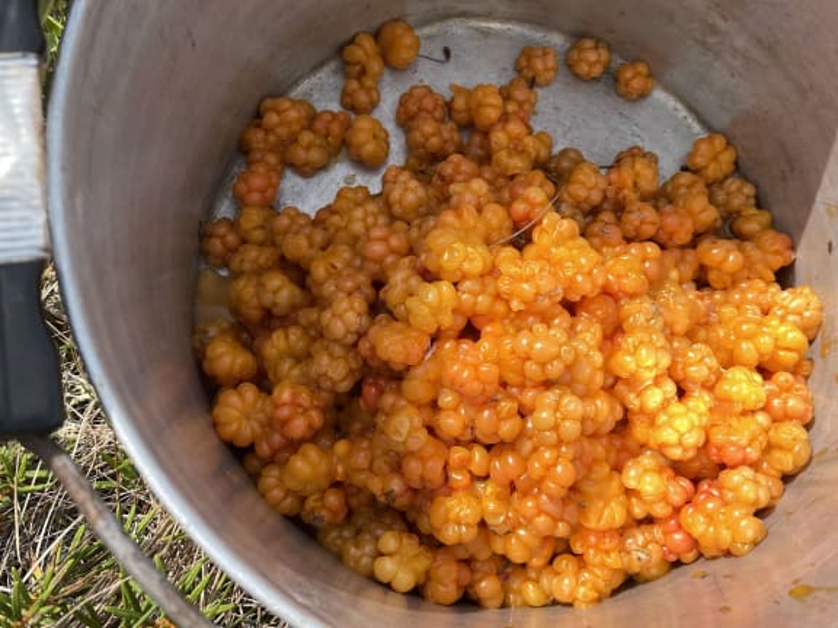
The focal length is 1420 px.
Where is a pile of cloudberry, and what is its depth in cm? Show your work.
Position in the image: (505, 340)
Edge pixels: (204, 236), (806, 449)
Size in pixels = sqrt((806 - 204)**2 + (449 - 236)**2) = 639 px
Real size ~ 18.0 cm
Distance = focal length * real size / size in pixels = 1420 * 18.0 / 639 = 40.0 cm
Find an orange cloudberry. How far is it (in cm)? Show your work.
Position in the image: (242, 415)
Edge pixels: (224, 441), (256, 387)
Size in pixels = sqrt((256 - 224)**2 + (441 - 387)**2) = 63 px
Real size ~ 1.8 cm
Distance = focal length * real size / size in pixels = 1420 * 1.8 / 63 = 40.6 cm
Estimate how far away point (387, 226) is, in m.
0.421
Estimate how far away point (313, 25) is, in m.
0.444
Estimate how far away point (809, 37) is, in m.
0.424
